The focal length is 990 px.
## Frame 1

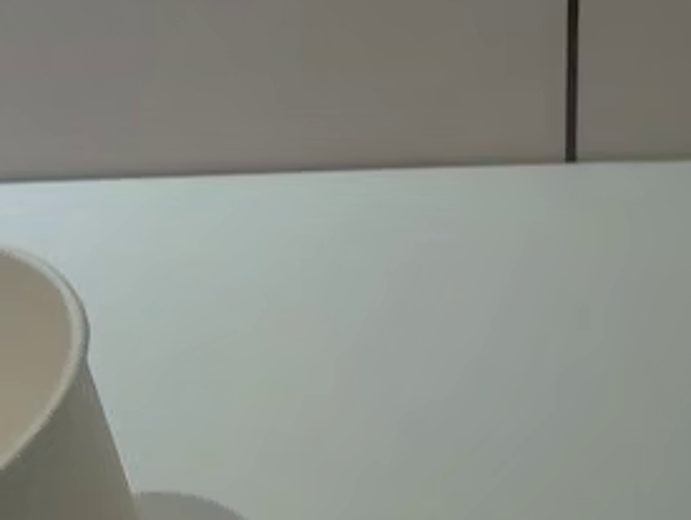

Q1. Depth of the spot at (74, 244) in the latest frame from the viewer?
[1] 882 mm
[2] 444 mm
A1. [2]

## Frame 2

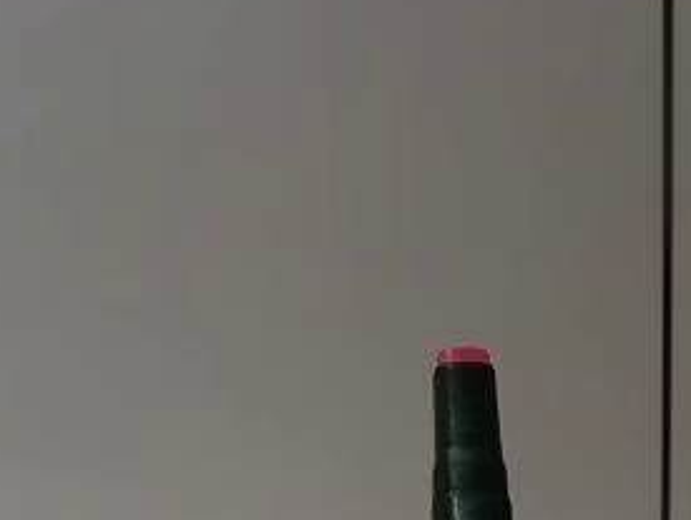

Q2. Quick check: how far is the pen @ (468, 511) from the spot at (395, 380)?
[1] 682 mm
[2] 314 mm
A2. [2]

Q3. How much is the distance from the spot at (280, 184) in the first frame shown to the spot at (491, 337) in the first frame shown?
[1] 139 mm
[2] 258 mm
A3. [1]

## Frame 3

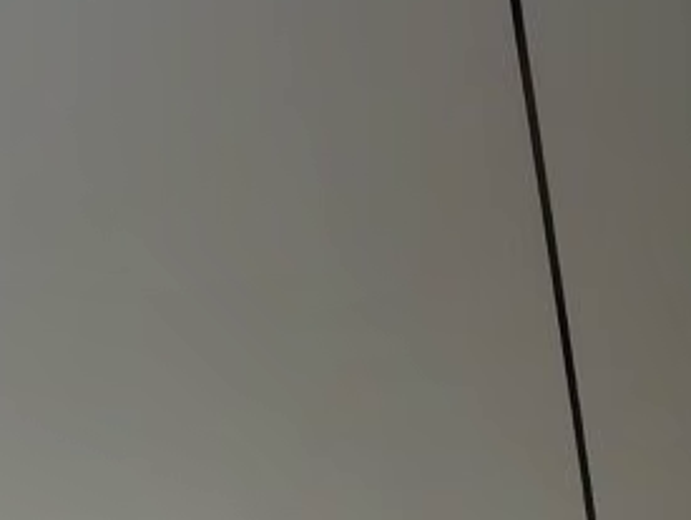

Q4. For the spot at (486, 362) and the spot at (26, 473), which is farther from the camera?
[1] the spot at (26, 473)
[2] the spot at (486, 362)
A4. [1]

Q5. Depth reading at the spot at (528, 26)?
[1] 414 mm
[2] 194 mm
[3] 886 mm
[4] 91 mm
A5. [1]

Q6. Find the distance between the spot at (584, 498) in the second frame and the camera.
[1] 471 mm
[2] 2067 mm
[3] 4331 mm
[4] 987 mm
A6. [1]

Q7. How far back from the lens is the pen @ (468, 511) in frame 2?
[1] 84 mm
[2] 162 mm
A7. [2]

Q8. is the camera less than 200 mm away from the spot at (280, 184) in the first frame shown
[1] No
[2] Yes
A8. [1]

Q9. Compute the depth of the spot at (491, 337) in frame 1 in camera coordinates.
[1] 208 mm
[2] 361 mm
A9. [2]

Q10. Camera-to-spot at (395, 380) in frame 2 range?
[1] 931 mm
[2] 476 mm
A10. [2]

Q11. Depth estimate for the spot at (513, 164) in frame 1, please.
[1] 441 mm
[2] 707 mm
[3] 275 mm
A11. [1]

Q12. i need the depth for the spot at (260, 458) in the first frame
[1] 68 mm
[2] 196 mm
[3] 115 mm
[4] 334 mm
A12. [4]

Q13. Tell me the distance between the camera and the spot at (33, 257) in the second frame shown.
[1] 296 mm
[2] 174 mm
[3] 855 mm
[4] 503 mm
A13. [4]

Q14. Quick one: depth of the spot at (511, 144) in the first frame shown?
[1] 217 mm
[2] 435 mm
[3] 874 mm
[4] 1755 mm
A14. [2]

